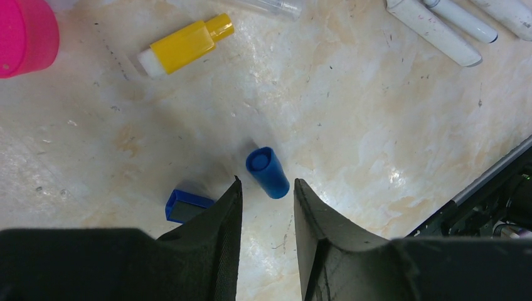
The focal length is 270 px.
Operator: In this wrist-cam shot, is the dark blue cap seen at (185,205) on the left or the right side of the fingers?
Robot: Left
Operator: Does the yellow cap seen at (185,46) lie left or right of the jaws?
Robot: Left
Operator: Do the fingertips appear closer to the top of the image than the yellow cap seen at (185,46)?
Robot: No
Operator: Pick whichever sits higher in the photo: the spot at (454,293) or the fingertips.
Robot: The fingertips
